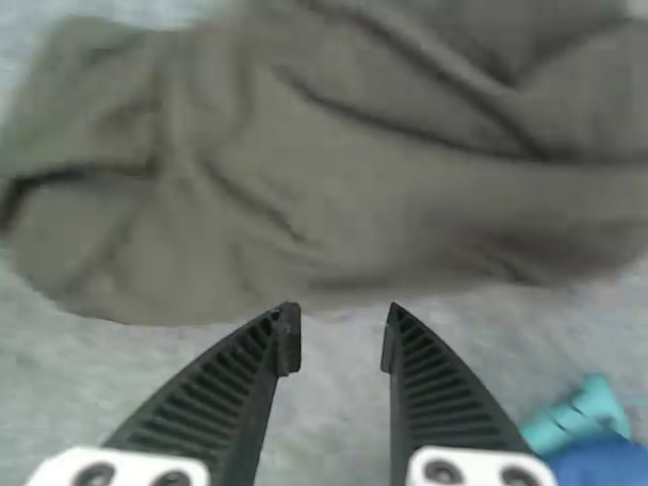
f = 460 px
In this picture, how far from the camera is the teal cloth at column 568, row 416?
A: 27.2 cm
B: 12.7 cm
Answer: A
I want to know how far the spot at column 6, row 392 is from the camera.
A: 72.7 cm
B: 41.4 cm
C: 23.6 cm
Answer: C
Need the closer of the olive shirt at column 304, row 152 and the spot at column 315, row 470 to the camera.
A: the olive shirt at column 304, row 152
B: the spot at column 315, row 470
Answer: A
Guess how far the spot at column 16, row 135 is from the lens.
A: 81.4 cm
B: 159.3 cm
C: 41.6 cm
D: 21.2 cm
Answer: D
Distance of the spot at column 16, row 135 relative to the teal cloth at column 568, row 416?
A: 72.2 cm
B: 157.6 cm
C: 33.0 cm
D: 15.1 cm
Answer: C
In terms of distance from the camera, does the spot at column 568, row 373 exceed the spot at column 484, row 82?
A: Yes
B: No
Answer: A
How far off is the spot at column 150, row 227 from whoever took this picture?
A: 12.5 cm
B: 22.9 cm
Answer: B
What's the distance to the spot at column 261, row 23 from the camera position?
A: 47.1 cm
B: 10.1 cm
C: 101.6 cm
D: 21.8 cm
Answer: D
